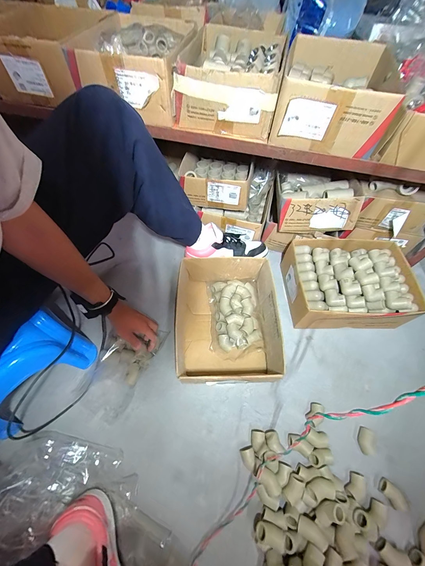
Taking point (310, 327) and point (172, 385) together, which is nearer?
point (172, 385)

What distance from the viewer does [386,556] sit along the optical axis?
1.355ft

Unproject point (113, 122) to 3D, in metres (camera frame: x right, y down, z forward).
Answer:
(-0.177, -0.287, 0.424)

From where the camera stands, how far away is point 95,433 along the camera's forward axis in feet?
1.689

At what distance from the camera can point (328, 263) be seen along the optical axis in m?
0.616

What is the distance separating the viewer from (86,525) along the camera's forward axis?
38.1 centimetres

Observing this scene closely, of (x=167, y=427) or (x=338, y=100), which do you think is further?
(x=167, y=427)

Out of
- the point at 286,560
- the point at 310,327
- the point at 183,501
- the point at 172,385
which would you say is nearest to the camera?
the point at 286,560

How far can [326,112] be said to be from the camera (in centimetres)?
46.1

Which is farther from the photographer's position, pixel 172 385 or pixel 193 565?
pixel 172 385

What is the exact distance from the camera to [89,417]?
1.730 ft

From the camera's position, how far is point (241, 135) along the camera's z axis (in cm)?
54.7

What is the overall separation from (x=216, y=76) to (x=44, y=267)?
468 millimetres

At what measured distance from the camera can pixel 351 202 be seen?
58.3cm

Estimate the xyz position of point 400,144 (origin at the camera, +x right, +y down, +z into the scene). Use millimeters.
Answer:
(390, -287, 491)

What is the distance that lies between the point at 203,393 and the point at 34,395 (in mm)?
395

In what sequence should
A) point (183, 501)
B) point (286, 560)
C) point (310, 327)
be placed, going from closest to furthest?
point (286, 560)
point (183, 501)
point (310, 327)

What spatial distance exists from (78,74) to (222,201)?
0.422m

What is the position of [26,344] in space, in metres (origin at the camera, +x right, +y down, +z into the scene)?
(-0.356, 0.119, 0.455)

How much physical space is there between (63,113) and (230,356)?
59.4 cm

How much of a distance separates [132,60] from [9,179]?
396 millimetres

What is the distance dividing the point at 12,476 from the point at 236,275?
627mm

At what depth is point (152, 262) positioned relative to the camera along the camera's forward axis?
2.546 ft
